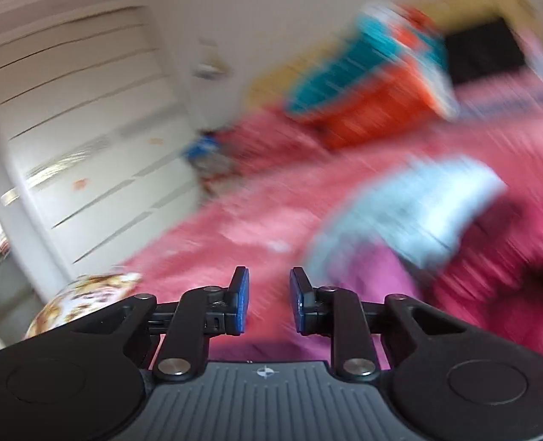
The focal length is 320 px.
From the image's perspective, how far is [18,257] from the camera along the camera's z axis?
1.881 meters

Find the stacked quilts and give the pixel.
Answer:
[371, 99]

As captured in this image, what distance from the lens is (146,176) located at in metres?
2.282

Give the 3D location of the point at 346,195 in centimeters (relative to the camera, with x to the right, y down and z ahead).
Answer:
(19.2, -6.3, 79.4)

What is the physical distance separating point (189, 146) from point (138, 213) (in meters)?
0.697

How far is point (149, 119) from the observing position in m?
2.284

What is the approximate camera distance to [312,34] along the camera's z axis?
1.550m

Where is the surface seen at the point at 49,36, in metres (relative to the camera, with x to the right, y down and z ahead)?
(-1.709, -1.374, 1.650)

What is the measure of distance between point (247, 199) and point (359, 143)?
1.642ft

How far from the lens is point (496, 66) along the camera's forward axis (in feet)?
2.606

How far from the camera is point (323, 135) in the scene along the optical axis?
4.217ft

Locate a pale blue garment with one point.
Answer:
[405, 214]

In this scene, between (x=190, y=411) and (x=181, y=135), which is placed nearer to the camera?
(x=190, y=411)

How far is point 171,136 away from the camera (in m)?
2.425

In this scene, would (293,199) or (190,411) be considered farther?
(293,199)

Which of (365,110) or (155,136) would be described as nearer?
(365,110)

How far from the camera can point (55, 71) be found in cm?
173.6

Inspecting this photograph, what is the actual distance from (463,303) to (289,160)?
4.176 feet

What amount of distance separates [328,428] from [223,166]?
2.209 metres

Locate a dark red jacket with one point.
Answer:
[541, 269]
